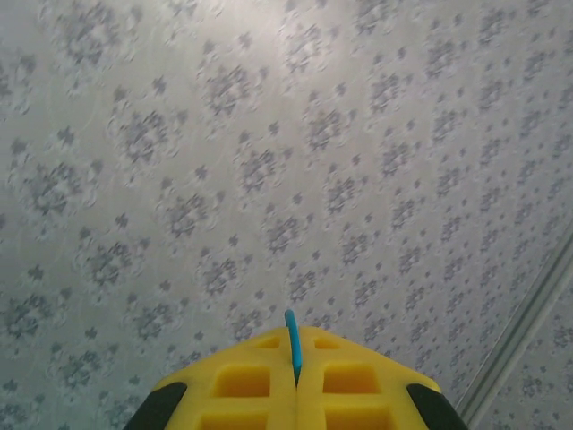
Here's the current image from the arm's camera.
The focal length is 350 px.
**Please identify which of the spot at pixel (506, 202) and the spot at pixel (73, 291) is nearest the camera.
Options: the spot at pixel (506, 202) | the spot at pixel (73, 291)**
the spot at pixel (73, 291)

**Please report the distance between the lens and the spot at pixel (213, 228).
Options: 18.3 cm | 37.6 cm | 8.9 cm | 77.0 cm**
37.6 cm

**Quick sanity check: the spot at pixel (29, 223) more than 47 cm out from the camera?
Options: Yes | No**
No

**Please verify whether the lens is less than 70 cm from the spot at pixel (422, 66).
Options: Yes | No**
Yes

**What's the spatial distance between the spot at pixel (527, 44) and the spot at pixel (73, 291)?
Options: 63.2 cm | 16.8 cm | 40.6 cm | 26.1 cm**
63.2 cm

